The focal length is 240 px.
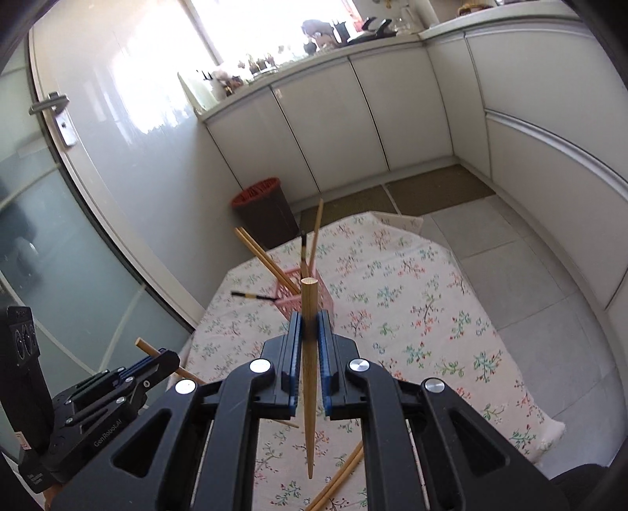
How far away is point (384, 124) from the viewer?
1.029 meters

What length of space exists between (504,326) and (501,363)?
0.354 meters

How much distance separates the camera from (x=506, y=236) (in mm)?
666

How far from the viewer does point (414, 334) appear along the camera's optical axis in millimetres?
340

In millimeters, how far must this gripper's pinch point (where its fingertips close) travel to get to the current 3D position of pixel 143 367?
131

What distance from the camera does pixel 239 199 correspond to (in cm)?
118.5

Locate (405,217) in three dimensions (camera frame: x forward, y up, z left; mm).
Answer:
(637, 118, -269)

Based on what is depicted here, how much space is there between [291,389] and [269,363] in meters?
0.013

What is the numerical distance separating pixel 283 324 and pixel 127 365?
35.5 centimetres

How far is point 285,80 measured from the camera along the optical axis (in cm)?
91.0

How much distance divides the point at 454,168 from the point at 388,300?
113.3 centimetres

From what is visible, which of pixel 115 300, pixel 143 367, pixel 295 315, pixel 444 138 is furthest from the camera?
pixel 444 138

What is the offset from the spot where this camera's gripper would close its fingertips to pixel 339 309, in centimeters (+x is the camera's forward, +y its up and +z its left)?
(31.5, -5.6, -5.4)

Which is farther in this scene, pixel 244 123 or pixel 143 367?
pixel 244 123

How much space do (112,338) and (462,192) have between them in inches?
53.28

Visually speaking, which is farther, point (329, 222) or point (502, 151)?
point (329, 222)

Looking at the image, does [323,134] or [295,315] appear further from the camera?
[323,134]

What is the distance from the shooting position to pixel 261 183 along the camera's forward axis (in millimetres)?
1214

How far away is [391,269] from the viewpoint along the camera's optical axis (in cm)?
46.3

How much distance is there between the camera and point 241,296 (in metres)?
0.595

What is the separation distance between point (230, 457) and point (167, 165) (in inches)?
38.84

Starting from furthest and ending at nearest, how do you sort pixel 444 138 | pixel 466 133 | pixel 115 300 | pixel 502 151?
pixel 444 138, pixel 466 133, pixel 502 151, pixel 115 300

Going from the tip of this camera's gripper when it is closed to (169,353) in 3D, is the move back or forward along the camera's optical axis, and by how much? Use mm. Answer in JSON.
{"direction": "forward", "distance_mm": 28}

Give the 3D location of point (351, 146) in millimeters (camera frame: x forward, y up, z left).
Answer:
(1122, 573, -213)

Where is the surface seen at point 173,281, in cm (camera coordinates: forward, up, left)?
(56.2, -5.5, 35.8)

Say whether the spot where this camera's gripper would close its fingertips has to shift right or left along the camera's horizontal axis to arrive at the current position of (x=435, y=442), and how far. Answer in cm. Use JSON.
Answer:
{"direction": "right", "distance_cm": 3.2}

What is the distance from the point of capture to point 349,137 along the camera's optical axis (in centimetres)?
109.1
